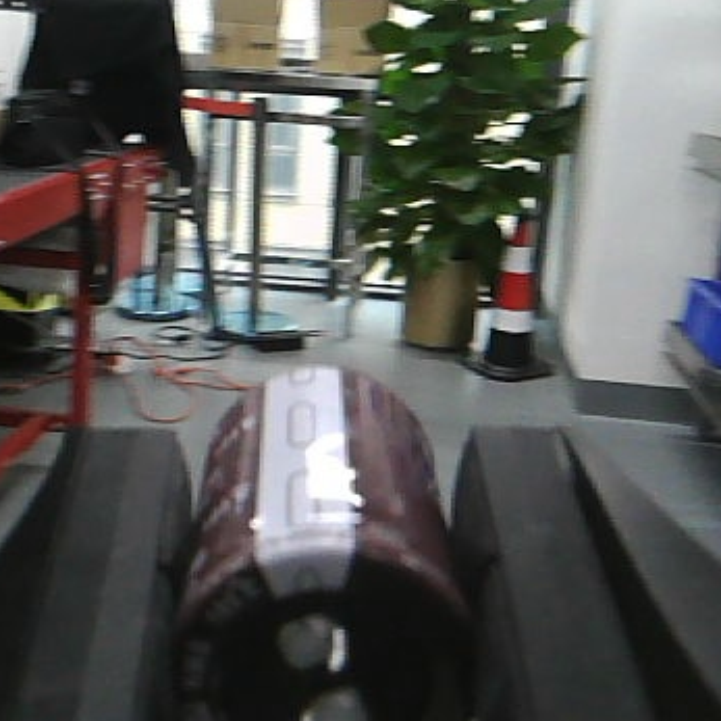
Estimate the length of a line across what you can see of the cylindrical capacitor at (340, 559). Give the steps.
Actual span ≈ 2.4 cm
Edge pixels: (192, 559), (449, 559)
Span in the image = 449 − 192 = 257 px
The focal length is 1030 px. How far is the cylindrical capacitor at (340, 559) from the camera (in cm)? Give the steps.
Distance = focal length × actual span ÷ span in the image = 1030 × 2.4 ÷ 257 = 9.6 cm
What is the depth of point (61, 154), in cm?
237.5
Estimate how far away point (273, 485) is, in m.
0.099
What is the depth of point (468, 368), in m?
3.169
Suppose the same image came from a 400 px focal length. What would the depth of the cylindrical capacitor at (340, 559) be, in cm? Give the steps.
Distance = focal length × actual span ÷ span in the image = 400 × 2.4 ÷ 257 = 3.7 cm
